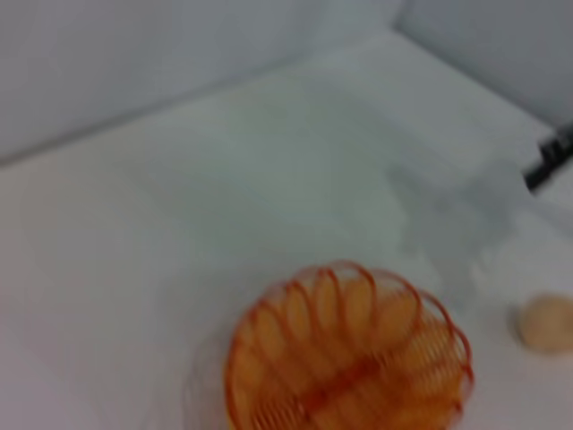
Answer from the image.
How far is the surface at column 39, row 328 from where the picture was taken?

32.9 cm

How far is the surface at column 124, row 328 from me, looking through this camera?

34.7 cm

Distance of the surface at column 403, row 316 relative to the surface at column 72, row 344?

23.2 cm

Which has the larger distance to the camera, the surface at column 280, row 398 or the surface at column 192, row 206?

the surface at column 192, row 206

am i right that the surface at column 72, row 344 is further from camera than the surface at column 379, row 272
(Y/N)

N

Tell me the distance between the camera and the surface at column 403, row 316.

41.3 cm

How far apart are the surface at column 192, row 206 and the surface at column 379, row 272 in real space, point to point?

16.5 cm

